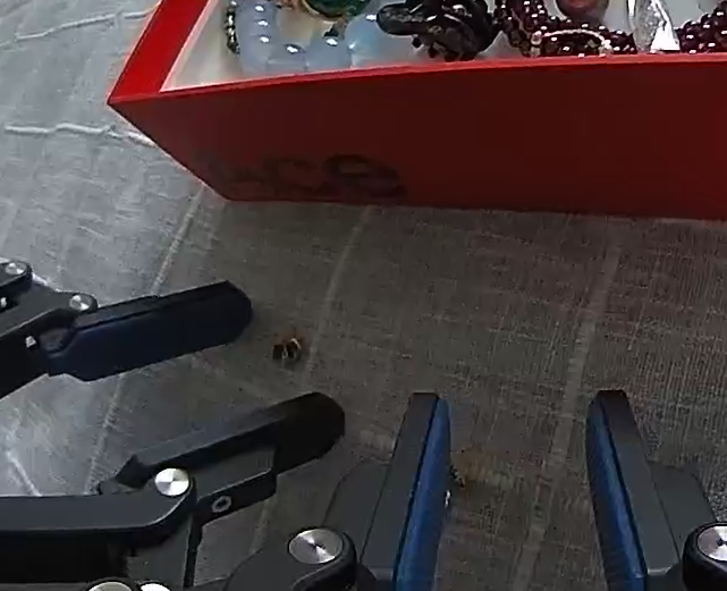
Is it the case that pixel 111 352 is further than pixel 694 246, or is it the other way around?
pixel 111 352

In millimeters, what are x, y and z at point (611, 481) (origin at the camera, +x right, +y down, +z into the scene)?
(34, 27, 92)

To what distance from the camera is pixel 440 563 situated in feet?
0.484

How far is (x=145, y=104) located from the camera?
0.178 m

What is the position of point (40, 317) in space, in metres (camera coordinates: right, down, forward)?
(-0.086, 0.007, 0.172)

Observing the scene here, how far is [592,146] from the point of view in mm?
131

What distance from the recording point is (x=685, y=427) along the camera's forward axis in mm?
130

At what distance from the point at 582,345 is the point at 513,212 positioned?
4.0cm

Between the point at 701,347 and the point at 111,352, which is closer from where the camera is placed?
the point at 701,347

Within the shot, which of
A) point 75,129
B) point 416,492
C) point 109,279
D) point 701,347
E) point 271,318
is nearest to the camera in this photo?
point 416,492

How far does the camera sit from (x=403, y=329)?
17.3 centimetres

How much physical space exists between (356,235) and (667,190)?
0.086m

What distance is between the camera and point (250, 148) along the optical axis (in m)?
0.184

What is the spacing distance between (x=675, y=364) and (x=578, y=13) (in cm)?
7.8

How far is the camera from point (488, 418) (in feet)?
0.504

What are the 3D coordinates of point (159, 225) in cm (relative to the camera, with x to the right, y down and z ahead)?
(-7.3, -2.3, 24.1)

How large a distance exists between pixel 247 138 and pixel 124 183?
109 millimetres

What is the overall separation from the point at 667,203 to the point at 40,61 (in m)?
0.370

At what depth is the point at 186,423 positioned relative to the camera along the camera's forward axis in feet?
0.664

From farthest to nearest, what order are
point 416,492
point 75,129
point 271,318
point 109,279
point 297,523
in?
1. point 75,129
2. point 109,279
3. point 271,318
4. point 297,523
5. point 416,492

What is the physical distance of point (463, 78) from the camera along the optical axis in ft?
0.404

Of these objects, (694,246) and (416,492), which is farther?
(694,246)

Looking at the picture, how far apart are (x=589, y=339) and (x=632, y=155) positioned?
0.042m
